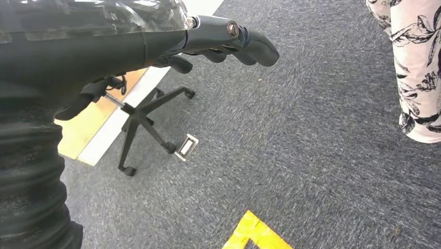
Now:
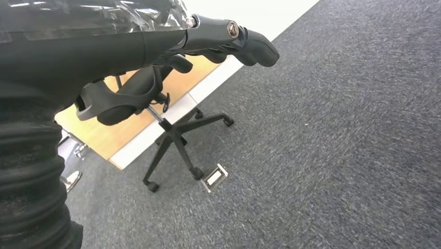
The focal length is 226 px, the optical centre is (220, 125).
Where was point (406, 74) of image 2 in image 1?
[335, 18]
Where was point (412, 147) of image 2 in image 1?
[344, 78]
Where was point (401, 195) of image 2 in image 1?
[339, 118]
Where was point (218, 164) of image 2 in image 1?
[187, 134]
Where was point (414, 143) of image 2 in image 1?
[345, 75]
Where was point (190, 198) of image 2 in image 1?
[168, 171]
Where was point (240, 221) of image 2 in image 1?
[217, 176]
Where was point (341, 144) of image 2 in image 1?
[291, 90]
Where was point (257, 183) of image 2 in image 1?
[226, 141]
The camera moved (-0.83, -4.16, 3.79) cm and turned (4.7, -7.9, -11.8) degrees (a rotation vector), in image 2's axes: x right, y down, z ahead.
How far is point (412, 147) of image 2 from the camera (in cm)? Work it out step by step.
Same point in image 1: (344, 78)
Lens distortion: small
Corrected for the turn = (344, 78) rotated by (-4.7, 7.9, 11.8) degrees = (392, 125)
Disparity in y = 125 - 147 = -22 px
Pixels from centre = 125 - 125 = 0 px
Depth = (focal length * move down - pixels from centre * move ahead) / disparity = (226 * (-4.16) - 0 * 3.79) / (-22) = (-940.16 - 0) / (-22) = -940.16 / (-22) = 42.7 cm
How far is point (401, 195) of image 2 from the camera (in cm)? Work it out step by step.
Same point in image 1: (339, 118)
Lens distortion: small
Corrected for the turn = (339, 118) rotated by (-4.7, 7.9, 11.8) degrees = (380, 167)
Disparity in y = 167 - 195 = -28 px
Pixels from centre = 167 - 125 = 42 px
Depth = (focal length * move down - pixels from centre * move ahead) / disparity = (226 * (-4.16) - 42 * 3.79) / (-28) = (-940.16 - 159.18) / (-28) = -1099.34 / (-28) = 39.3 cm
